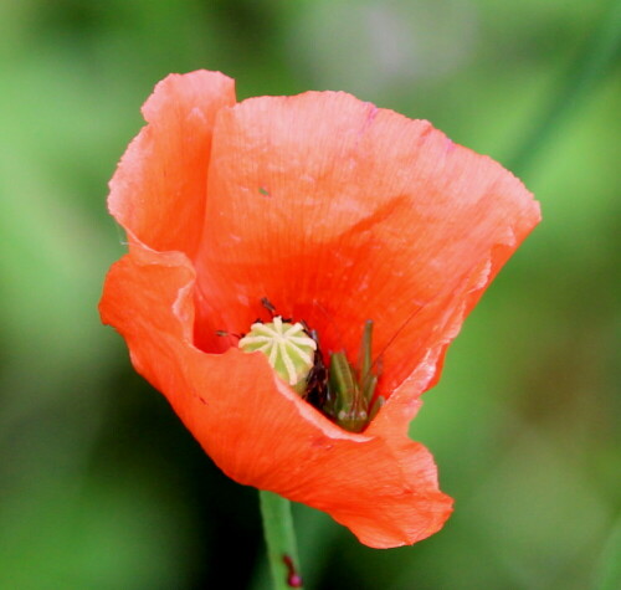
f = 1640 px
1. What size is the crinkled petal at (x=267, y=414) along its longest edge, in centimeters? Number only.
4.3
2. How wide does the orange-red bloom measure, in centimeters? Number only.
5.2
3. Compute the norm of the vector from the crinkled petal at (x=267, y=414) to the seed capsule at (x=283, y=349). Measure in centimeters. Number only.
3.3
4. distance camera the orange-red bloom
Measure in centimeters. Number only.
20.9
